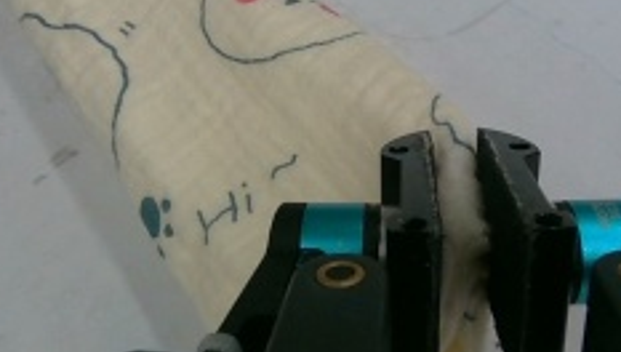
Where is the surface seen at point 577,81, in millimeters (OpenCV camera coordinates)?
(75, -27, 154)

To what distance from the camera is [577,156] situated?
0.144m

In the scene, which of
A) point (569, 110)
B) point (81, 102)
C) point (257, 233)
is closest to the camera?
point (257, 233)

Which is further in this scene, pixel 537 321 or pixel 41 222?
pixel 41 222

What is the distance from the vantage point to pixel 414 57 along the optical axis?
0.174m

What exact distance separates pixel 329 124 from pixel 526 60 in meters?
0.077

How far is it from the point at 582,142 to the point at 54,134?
0.163 metres

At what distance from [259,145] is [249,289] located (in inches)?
2.17

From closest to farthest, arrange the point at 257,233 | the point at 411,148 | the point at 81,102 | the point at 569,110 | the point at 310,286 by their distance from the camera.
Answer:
the point at 310,286
the point at 411,148
the point at 257,233
the point at 569,110
the point at 81,102

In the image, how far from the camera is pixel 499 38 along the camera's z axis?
169mm

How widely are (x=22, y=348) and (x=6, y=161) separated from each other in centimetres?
6.4

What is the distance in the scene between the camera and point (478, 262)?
0.297 ft

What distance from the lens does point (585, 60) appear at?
157mm

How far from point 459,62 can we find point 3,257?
144mm

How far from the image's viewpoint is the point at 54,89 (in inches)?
8.27

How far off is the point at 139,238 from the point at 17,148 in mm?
62

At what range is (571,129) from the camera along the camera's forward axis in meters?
0.148

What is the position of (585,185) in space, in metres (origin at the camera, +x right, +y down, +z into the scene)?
(0.070, 0.002, 0.140)

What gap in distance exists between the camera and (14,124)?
20.7 centimetres

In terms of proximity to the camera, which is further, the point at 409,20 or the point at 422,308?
the point at 409,20

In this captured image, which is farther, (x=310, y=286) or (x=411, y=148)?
(x=411, y=148)

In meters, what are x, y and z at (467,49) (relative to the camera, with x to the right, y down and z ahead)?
(0.048, -0.038, 0.170)

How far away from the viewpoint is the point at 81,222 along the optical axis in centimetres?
17.9
